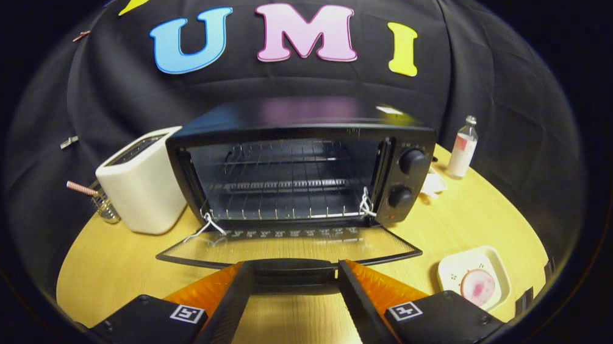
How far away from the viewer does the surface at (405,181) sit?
That's 24.2 centimeters.

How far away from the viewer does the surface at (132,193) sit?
That's 20.6 centimeters.

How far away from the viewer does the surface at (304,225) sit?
That's 29.9 centimeters.

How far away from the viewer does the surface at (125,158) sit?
That's 21.9 centimeters.

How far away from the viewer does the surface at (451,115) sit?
That's 79.9 centimeters.

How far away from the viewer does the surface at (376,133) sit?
That's 20.1 centimeters.

